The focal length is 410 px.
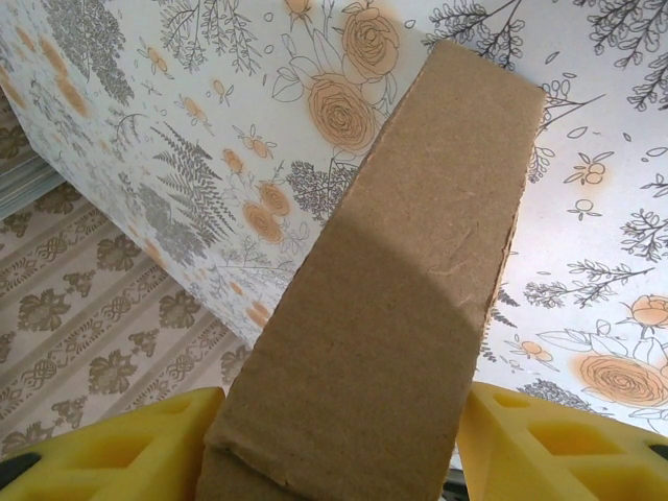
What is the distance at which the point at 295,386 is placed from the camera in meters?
0.073

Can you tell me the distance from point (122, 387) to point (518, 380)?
591 millimetres

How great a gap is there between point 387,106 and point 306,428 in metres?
0.146

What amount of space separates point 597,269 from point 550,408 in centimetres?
12.0

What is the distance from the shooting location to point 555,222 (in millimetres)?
167

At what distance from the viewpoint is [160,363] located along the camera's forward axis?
2.147 feet

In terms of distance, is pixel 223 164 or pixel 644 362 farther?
pixel 223 164

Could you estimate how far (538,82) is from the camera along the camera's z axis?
13.6 cm

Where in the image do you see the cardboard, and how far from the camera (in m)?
(407, 282), 0.087 m

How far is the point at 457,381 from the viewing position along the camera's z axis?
0.079m

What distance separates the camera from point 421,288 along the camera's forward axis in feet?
0.283

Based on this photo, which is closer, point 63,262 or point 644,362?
point 644,362

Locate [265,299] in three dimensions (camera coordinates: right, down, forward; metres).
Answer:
(-0.077, 0.053, 0.442)

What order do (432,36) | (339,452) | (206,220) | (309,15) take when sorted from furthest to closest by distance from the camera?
(206,220)
(309,15)
(432,36)
(339,452)

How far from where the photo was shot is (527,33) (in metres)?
0.128

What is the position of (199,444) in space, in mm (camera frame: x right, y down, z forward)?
(-25, 36, 74)

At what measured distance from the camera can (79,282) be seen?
0.653 metres

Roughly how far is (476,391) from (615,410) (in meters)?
0.197
